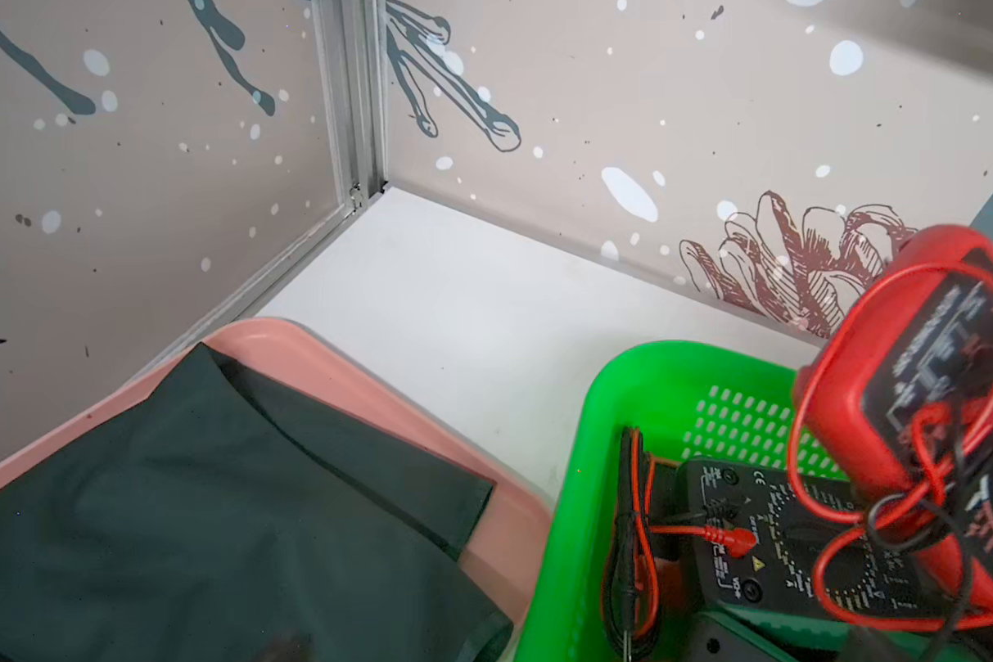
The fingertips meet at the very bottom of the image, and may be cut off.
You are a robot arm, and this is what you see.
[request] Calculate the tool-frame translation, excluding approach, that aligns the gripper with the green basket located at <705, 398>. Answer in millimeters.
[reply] 76 millimeters right / 89 millimeters down.
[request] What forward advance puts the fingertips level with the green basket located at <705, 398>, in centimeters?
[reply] 21.7 centimeters.
